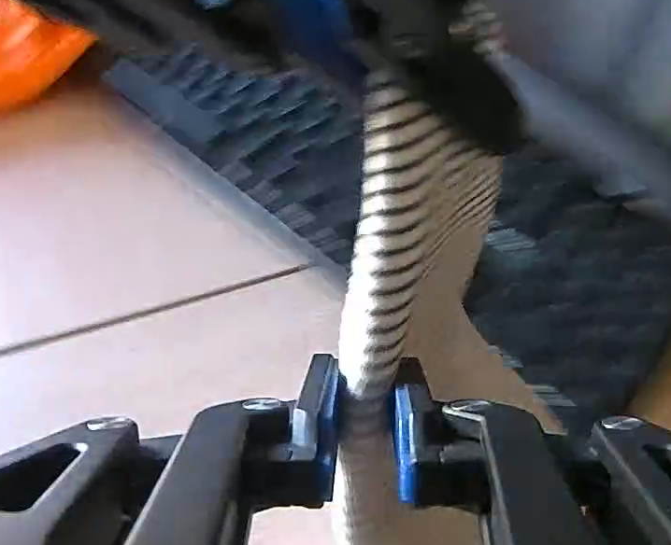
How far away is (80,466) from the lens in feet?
0.257

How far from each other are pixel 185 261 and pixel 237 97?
0.123 m

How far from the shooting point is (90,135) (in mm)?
426

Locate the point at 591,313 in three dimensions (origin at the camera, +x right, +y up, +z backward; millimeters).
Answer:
(118, -20, -307)

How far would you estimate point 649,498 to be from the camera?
7.0 cm

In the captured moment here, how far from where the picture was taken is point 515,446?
0.281 ft

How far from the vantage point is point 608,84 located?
11.87 inches

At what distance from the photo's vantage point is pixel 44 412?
0.855ft

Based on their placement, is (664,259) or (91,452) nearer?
(91,452)

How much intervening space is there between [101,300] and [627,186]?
0.252 meters

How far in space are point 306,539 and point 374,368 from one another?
0.141 meters

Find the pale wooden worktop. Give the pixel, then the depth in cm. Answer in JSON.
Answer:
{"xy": [27, 250], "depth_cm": 33.3}

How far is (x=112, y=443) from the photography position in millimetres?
85

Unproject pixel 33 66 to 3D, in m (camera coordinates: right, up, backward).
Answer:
(-0.207, 0.136, -0.427)

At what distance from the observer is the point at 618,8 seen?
0.287 meters

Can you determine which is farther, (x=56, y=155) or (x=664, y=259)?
(x=56, y=155)

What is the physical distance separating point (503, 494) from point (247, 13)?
12.3cm

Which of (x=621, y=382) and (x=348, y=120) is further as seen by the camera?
(x=348, y=120)
